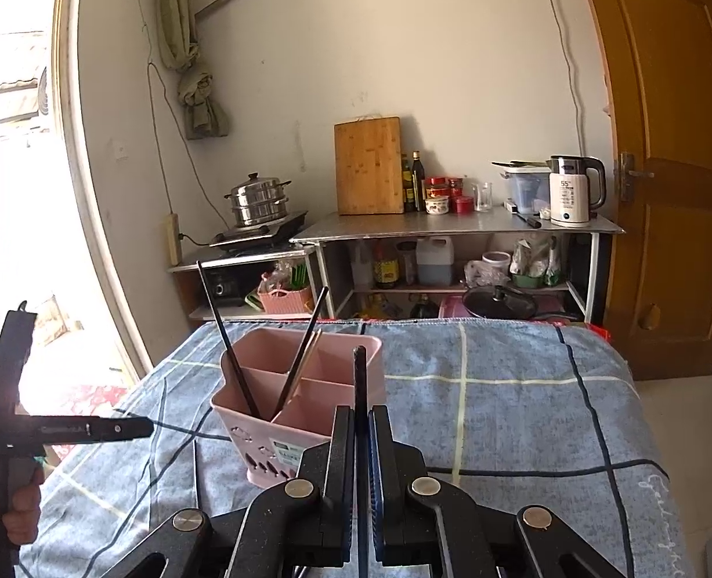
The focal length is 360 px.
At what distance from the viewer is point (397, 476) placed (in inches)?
3.10

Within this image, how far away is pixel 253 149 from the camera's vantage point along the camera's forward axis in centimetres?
167.1

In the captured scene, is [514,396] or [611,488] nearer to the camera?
[611,488]

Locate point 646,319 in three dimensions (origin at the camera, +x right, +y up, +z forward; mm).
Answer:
(1202, -85, 1118)

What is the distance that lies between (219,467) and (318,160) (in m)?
1.518

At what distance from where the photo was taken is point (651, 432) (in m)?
0.276

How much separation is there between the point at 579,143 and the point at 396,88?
2.754ft

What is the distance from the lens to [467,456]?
1.044 ft

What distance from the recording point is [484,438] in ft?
1.098

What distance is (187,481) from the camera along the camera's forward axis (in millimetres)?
326

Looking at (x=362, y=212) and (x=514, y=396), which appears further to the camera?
(x=362, y=212)

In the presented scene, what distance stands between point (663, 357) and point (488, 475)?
4.970 ft

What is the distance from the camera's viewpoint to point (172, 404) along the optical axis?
0.469m

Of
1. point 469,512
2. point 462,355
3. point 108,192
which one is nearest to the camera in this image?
point 469,512

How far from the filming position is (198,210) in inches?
64.21

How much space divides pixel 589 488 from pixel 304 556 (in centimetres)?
31.7

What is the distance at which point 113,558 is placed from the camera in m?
0.217

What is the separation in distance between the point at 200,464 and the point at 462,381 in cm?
34.2

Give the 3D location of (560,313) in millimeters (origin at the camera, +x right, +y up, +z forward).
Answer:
(798, -77, 1230)

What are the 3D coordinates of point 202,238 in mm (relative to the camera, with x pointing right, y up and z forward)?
(-763, 265, 1660)

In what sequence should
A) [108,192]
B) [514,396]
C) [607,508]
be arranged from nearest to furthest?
1. [607,508]
2. [514,396]
3. [108,192]

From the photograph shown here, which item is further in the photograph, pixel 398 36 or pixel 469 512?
pixel 398 36

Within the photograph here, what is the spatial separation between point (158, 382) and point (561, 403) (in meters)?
0.615
